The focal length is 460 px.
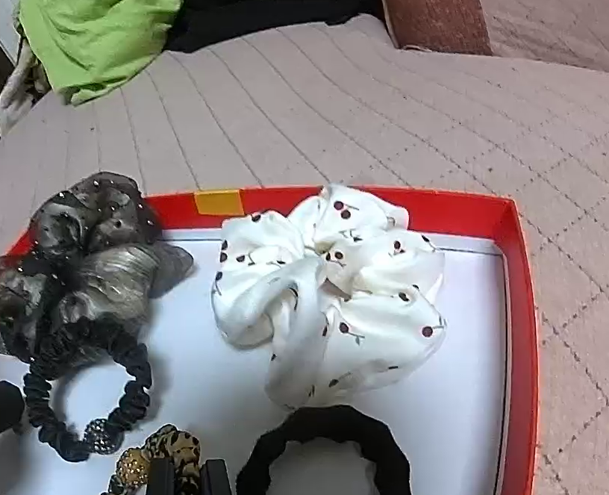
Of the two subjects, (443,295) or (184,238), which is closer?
(443,295)

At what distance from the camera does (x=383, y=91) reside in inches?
13.25

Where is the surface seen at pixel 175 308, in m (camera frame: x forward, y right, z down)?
(0.197, -0.057, 0.027)

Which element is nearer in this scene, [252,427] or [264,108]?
[252,427]

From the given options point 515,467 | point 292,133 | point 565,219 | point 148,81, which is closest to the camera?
point 515,467

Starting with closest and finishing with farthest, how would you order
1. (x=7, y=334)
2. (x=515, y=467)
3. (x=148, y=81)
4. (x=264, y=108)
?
(x=515, y=467)
(x=7, y=334)
(x=264, y=108)
(x=148, y=81)

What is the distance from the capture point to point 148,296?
7.34 inches

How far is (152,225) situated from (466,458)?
0.167 m

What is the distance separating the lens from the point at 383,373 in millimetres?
144

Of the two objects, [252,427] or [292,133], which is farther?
[292,133]

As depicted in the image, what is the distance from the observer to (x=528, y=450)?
0.101 metres

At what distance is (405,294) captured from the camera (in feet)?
0.490

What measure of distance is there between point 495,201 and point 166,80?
376 mm

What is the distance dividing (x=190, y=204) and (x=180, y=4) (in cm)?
40.1

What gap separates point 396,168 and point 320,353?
15.0 cm

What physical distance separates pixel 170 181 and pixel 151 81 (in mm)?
219

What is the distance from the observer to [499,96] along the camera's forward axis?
0.301 m

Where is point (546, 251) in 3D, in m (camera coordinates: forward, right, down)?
(0.188, 0.110, -0.004)

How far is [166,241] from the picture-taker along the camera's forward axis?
0.234 m

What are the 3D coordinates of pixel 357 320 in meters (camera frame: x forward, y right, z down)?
(0.144, 0.017, 0.022)

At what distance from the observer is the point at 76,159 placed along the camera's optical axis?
38.6cm

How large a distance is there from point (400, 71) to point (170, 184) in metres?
0.214

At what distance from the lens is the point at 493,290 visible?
172 mm
